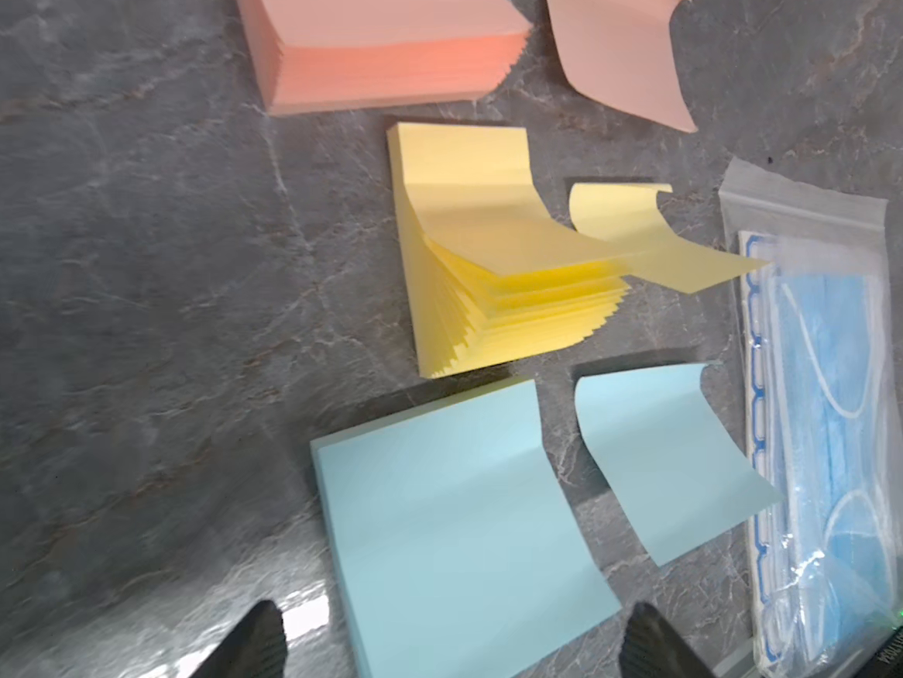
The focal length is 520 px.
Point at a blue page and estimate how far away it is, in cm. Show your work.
Pixel: (472, 582)
Edges: (344, 598), (570, 510)
Size in the image = sqrt((570 - 344)**2 + (598 - 510)**2) = 243 px
Actual size ~ 7.7 cm
Distance = focal length * actual size / size in the image = 520 * 7.7 / 243 = 16.5 cm
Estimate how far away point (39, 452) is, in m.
0.122
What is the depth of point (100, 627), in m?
0.127
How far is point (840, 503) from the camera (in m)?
0.270
